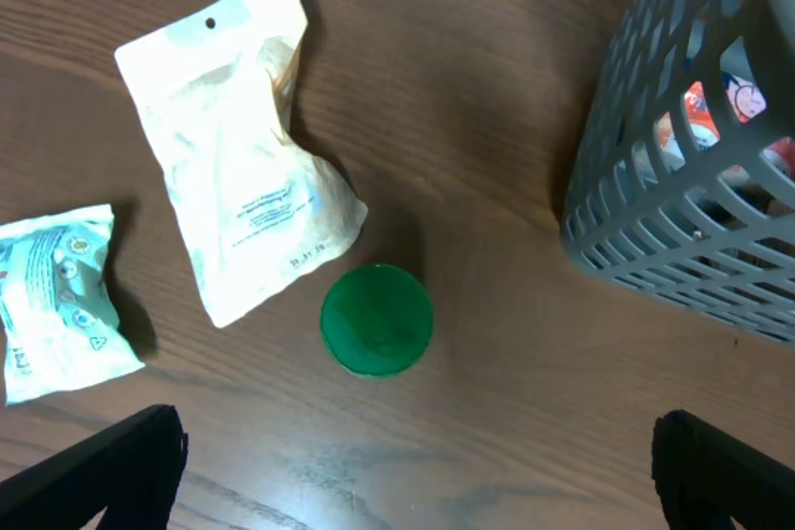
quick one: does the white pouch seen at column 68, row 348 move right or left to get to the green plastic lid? Right
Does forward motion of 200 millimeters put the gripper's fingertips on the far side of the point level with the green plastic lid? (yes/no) Yes
